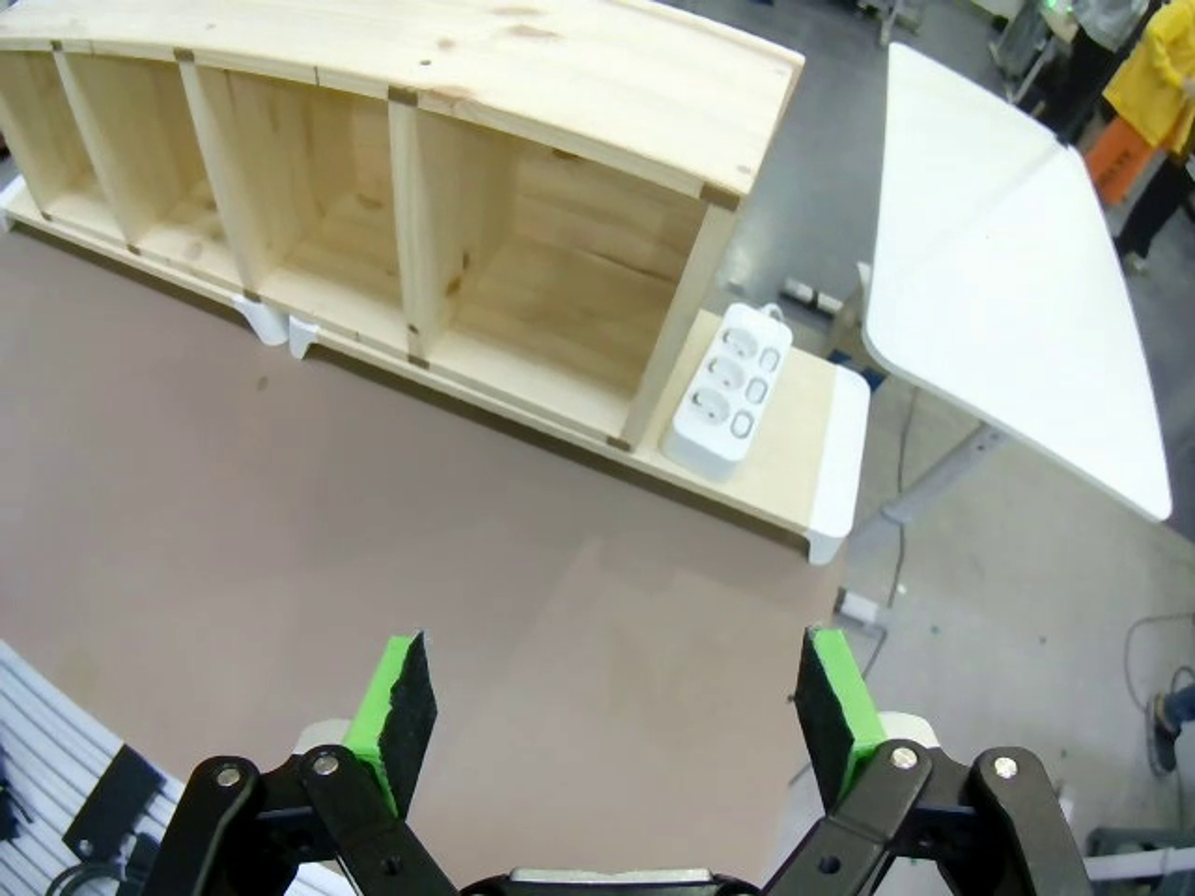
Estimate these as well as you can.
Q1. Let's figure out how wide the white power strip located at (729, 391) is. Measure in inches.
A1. 2.7 inches

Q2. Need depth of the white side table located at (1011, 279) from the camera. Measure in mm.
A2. 936 millimetres

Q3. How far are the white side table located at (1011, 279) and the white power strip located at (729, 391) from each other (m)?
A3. 0.705 metres

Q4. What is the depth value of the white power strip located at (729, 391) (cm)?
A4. 58.5 centimetres

